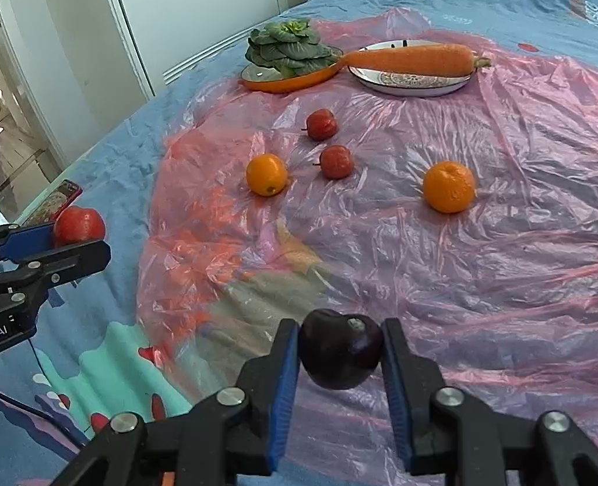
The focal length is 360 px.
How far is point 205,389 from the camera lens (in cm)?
22.9

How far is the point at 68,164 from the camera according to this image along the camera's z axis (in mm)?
1350

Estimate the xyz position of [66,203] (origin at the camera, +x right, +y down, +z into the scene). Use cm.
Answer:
(-36.3, -5.8, 47.1)

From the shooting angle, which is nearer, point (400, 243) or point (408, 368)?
point (408, 368)

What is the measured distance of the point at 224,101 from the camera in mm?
499

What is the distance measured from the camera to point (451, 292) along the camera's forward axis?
0.758 ft

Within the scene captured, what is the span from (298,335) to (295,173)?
0.258m

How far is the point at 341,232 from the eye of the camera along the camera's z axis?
292 millimetres

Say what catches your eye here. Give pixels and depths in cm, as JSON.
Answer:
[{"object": "dark plum", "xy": [342, 349], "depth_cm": 10.8}]

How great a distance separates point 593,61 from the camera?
437mm

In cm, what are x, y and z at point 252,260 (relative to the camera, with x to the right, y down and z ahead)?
(-3.8, 1.4, 29.5)

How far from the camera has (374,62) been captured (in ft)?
1.484

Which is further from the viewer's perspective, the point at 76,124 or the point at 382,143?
the point at 76,124

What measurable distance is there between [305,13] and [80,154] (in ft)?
3.803

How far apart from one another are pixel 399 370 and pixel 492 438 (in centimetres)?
3.5

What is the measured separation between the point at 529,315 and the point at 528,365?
3.6cm

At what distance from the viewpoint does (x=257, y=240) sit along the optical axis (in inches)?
12.23

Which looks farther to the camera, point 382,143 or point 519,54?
point 519,54
